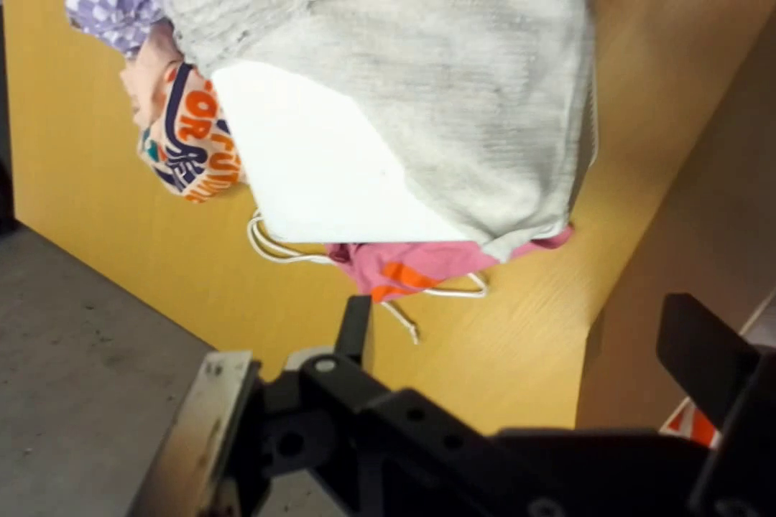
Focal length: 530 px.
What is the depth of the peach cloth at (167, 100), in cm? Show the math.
Physical size ≈ 18.0 cm
Edge pixels: (145, 41), (205, 199)
Size in pixels = sqrt((205 - 145)^2 + (199 - 41)^2) = 169 px
Distance = focal length * physical size / size in pixels = 530 * 18.0 / 169 = 56.4 cm
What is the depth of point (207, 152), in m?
0.578
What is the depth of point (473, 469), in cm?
7.8
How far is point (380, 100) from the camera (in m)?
0.359
